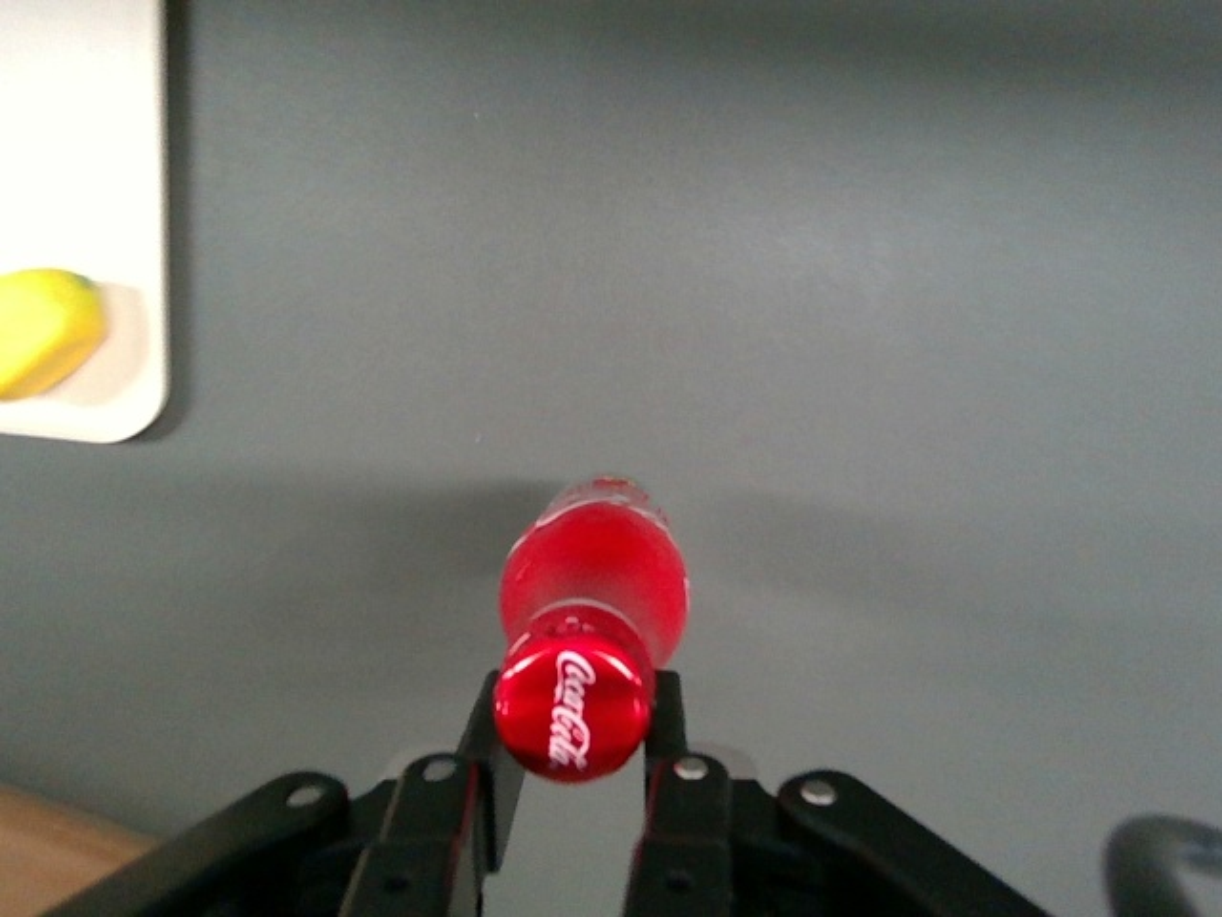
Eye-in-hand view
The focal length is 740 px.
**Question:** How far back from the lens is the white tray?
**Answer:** Around 15.1 in.

